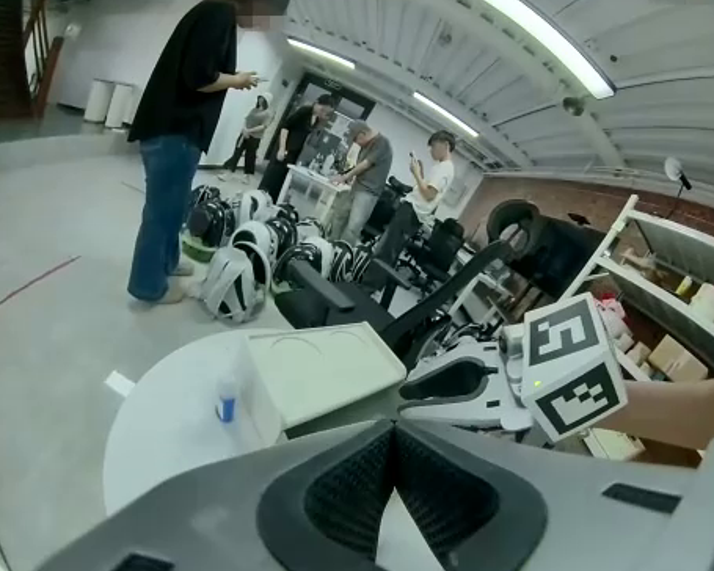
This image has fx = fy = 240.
distance from camera to the box seen at 313,377 (inches): 12.0
extra camera distance point 328,174 compared to point 510,334 (inches): 114.2
distance the box seen at 313,377 to point 328,174 (inches): 126.7
front-most of point 400,450, point 250,325: point 400,450
depth at point 214,295 (inches): 43.5
point 397,399 camera depth (inches): 15.7
range to point 168,259 (inches): 40.9
